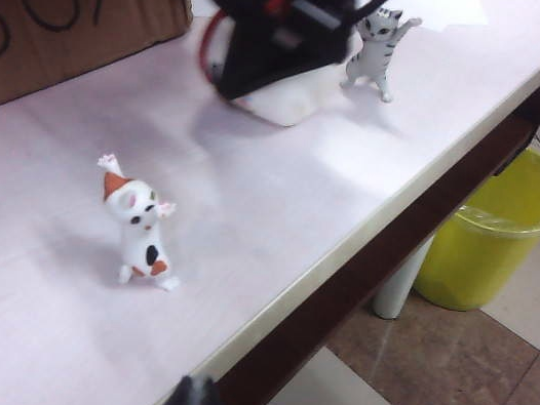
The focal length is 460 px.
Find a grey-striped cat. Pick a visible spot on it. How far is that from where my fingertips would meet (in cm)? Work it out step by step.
Where the fingertips would meet: at (199, 392), depth ≈ 9.5 cm
Grey-striped cat: at (377, 45), depth ≈ 27.2 cm
Ahead = object depth - fingertip depth = 27.2 - 9.5 = 17.7 cm
Right of the fingertips ≈ 8.6 cm
Down from the fingertips ≈ -13.1 cm
Straight-line distance = √(ahead² + right² + down²) = √(17.7² + 8.6² + (-13.1)²) = 23.6 cm
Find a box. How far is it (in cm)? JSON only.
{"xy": [32, 21], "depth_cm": 28.3}
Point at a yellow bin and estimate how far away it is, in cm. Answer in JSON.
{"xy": [493, 230], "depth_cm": 82.8}
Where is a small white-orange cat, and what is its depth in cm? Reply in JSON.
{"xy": [139, 226], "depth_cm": 18.0}
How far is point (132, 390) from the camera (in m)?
0.17
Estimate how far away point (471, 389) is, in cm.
91.7
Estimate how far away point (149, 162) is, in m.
0.26
